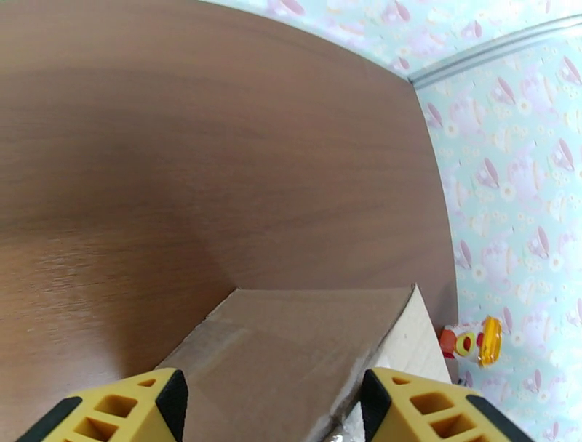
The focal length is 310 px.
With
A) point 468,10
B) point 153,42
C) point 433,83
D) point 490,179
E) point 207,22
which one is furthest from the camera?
point 433,83

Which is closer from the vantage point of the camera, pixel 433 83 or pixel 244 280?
pixel 244 280

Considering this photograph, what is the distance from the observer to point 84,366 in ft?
0.55

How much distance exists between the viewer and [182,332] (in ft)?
0.72

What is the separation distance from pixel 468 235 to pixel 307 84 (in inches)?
19.34

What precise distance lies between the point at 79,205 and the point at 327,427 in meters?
0.20

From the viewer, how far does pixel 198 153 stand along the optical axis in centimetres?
24.8

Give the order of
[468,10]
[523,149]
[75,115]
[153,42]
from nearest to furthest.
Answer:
[75,115]
[153,42]
[468,10]
[523,149]

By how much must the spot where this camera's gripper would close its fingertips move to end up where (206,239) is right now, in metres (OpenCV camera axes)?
(-0.057, -0.040, 0.152)

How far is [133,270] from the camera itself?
204 mm

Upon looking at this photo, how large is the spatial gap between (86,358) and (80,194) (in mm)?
117

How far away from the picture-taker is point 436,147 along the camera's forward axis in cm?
61.4

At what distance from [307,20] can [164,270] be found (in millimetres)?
416

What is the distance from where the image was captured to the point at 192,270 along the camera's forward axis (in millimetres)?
231

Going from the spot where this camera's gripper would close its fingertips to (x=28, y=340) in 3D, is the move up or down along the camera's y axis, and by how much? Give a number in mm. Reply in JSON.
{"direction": "down", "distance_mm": 29}

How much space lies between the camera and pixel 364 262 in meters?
0.36

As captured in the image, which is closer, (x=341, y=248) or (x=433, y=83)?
(x=341, y=248)

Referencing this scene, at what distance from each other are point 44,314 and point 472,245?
72.4 centimetres

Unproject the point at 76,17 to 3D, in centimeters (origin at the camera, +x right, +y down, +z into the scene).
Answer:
(-18.9, -20.0, 18.1)

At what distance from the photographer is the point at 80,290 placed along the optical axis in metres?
0.18

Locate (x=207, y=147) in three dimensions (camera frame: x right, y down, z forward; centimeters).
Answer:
(-5.8, -7.0, 25.4)

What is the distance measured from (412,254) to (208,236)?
32.6 centimetres

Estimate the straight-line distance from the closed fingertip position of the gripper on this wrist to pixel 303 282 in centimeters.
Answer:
20.7

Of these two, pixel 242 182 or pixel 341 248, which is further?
pixel 341 248

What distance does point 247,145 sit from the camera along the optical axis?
0.917 feet

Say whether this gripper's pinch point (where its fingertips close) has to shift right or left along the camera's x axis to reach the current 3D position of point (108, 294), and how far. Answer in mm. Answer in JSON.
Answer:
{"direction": "left", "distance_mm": 121}

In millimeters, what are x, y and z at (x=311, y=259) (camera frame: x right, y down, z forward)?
(36, 31, 306)
